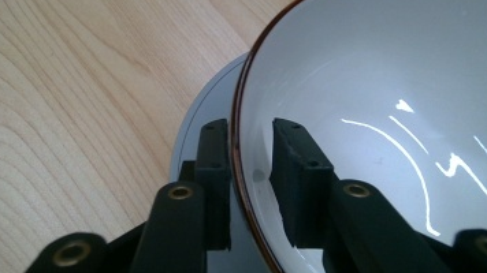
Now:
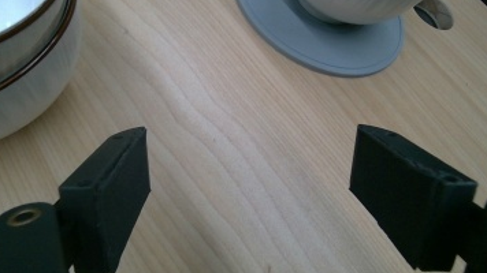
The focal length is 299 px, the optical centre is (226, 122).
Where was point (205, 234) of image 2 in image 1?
out of view
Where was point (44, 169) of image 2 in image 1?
out of view
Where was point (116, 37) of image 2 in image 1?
out of view
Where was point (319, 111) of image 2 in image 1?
out of view
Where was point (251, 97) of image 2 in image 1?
out of view
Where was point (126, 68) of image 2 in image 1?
out of view
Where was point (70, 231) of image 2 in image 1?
on the gripper
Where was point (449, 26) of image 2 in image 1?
out of view
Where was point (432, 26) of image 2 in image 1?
out of view
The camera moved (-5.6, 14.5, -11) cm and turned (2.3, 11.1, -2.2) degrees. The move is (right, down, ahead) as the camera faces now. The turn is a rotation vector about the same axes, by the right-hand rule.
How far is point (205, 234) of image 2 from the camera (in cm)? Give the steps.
Same point in image 1: out of view, so can't triangulate
Depth ≈ 15.4 cm
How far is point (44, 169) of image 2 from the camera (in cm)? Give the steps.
Same point in image 1: out of view, so can't triangulate
Depth ≈ 14.7 cm
